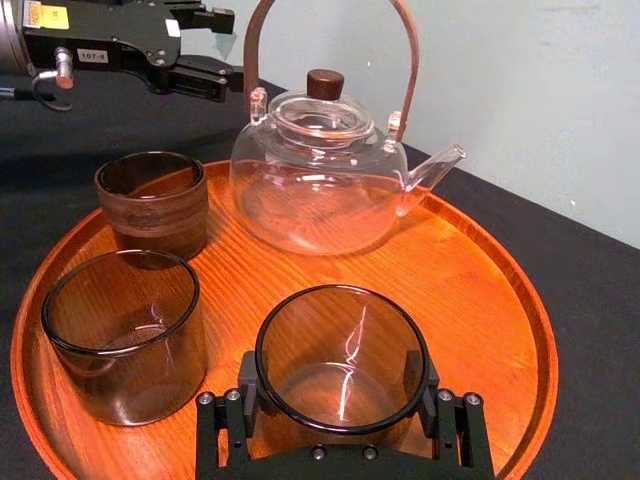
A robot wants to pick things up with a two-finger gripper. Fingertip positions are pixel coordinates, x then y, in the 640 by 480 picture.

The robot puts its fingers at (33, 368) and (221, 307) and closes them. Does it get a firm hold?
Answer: Yes

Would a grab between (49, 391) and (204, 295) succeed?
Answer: Yes

